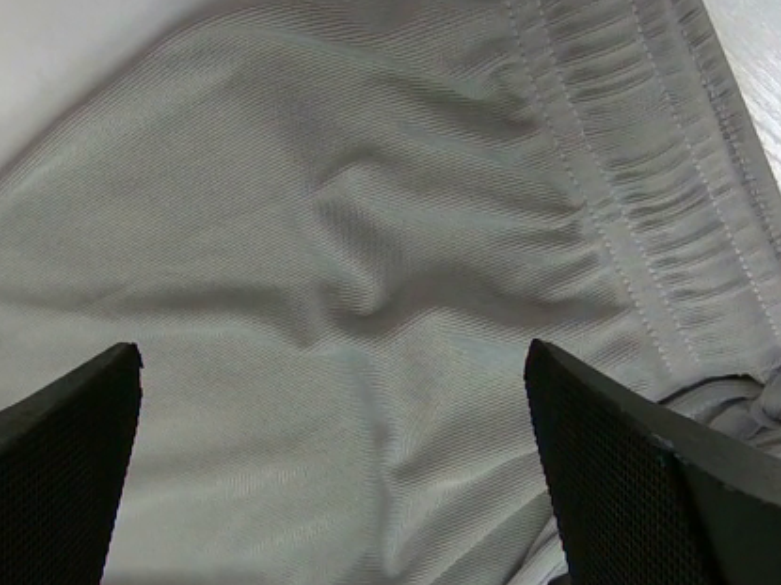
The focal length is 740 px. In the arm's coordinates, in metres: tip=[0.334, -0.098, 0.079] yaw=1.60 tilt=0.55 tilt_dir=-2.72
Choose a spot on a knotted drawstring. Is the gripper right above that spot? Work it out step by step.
Knotted drawstring: pixel (780, 416)
Spot straight below the gripper: (381, 254)
Gap right in the picture ≈ 0.102 m
Gap up in the picture ≈ -0.028 m
Picture right, in the arm's axes = (cos(yaw), sin(yaw)) = (cos(1.60), sin(1.60)) = (-0.029, 1.000)
Picture up, in the arm's axes = (-sin(yaw), cos(yaw)) = (-1.000, -0.029)
Move = gap right * picture right + gap up * picture up = 0.102 * (-0.029, 1.000) + (-0.028) * (-1.000, -0.029) = (0.025, 0.103) m
Target = tip + move = (0.334, -0.098) + (0.025, 0.103) = (0.359, 0.005) m
Length of the move = sqrt(0.025^2 + 0.103^2) = 0.106 m
Lined up (within 0.02 m)? 0.106 >= 0.02, so no
